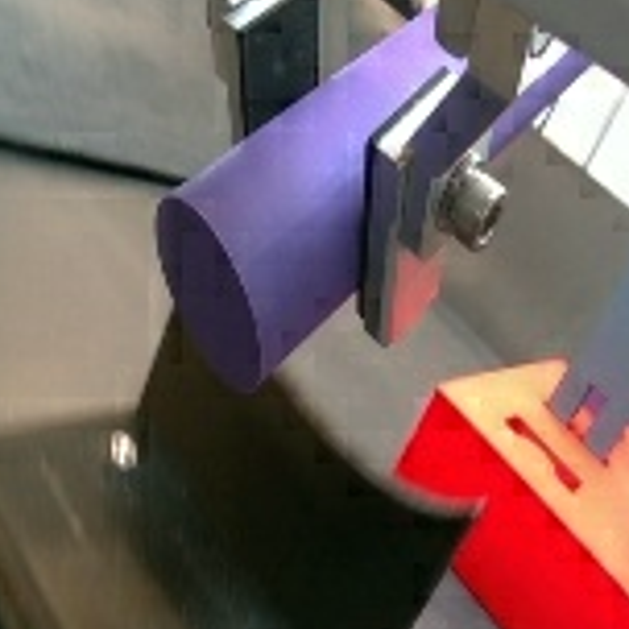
Which is further off, the spot at (213,391) or the spot at (14,2)?

It would be the spot at (14,2).

What's the z-distance of the spot at (593,233) from the camera? A rough figure will do.

That's 57 cm.

Let me know the depth of the spot at (515,490). A rough figure will do.

The spot at (515,490) sits about 29 cm away.

How far away from the viewer does the spot at (283,287) sit? A rough figure will do.

12 cm or so.

Please compare the spot at (221,300) and the spot at (155,333) and say which is nearer to the camera.

Should be the spot at (221,300).

how far apart the spot at (515,490) and the spot at (283,287)
A rough figure will do.

Somewhere around 21 cm.

